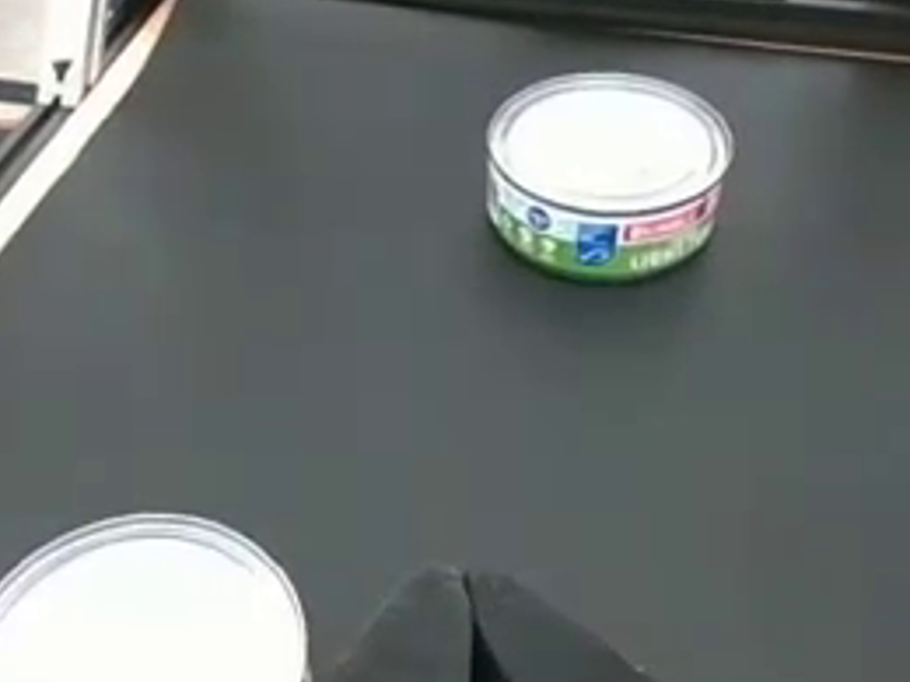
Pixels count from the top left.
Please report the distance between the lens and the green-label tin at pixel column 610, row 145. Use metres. Approximately 0.401 metres.
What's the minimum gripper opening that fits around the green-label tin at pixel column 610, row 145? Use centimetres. Approximately 7.9 centimetres.
